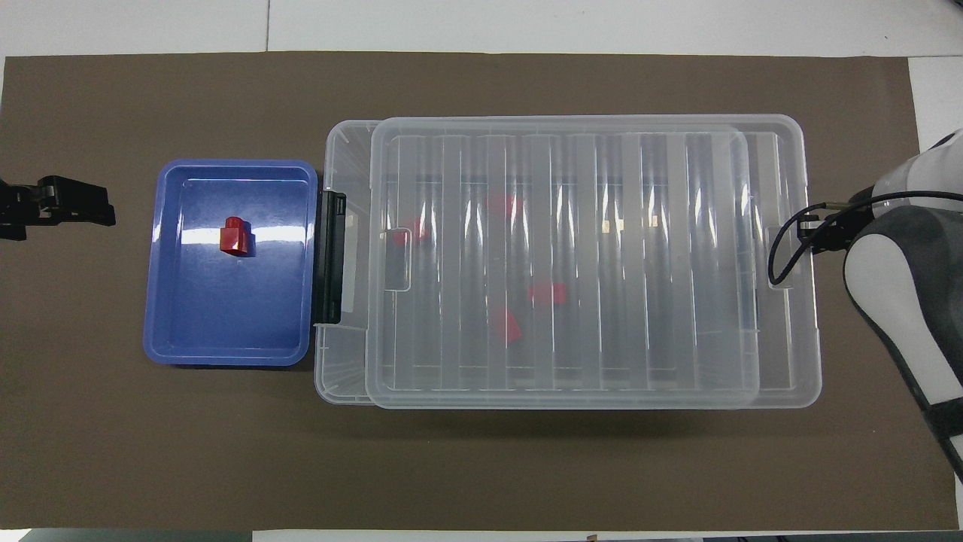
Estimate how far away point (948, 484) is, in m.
0.81
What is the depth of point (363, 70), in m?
0.89
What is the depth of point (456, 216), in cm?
68.3
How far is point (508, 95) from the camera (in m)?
0.89
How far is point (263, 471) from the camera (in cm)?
81.5
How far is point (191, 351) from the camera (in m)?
0.83
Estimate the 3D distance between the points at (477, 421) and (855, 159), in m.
0.78
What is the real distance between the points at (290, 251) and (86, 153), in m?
0.40
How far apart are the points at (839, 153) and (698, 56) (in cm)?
29.3
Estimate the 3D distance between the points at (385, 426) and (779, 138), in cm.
71.7
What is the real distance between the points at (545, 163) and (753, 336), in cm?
35.4
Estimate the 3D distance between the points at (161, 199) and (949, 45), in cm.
137.4
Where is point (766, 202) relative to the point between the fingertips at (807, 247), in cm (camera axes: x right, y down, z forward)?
-6.4, -5.9, -1.4
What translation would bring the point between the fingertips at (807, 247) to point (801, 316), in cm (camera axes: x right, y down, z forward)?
-3.4, 9.0, -4.1
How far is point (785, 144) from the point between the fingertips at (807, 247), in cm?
14.3
